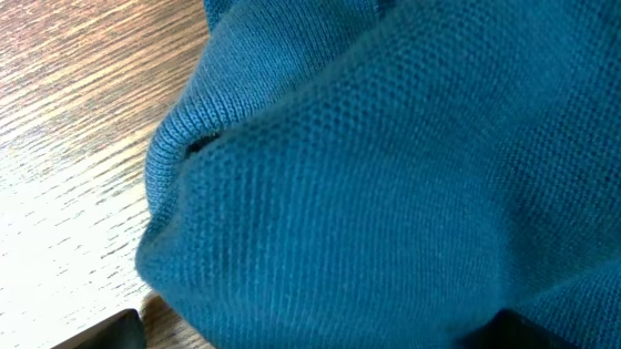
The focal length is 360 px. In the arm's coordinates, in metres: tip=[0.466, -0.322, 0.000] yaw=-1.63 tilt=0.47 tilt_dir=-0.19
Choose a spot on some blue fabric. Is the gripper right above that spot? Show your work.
Blue fabric: pixel (426, 187)
Where the gripper would land: (316, 327)
Offset right in the image ≈ 0.021 m
Offset up in the image ≈ 0.036 m
Image right, in the arm's axes = (cos(yaw), sin(yaw)) = (cos(-1.63), sin(-1.63)) = (-0.059, -0.998)
Image up, in the arm's axes = (-sin(yaw), cos(yaw)) = (0.998, -0.059)
Move = offset right × image right + offset up × image up = 0.021 × (-0.059, -0.998) + 0.036 × (0.998, -0.059) = (0.035, -0.023) m
Target = tip + move = (0.466, -0.322) + (0.035, -0.023) = (0.501, -0.345) m
Distance to move = √(0.035² + (-0.023)²) = 0.042 m
Lined up (within 0.02 m)? 0.042 ≥ 0.02, so no
